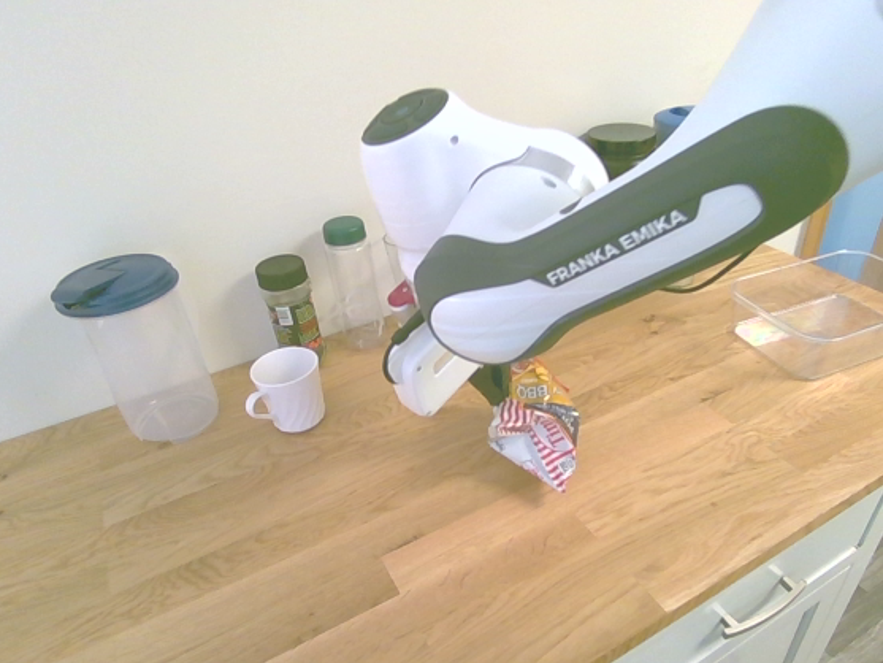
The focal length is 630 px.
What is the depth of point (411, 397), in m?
0.558
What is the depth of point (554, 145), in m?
0.422
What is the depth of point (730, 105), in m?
0.278
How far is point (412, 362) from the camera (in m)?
0.535
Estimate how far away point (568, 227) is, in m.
0.327
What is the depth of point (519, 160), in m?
0.416
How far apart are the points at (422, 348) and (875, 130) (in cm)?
35.3
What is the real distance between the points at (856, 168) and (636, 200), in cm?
9.4
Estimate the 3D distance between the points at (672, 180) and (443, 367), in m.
0.312
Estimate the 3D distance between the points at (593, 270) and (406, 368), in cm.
24.0
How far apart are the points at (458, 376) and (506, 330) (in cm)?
21.5
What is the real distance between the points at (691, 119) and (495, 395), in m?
0.404
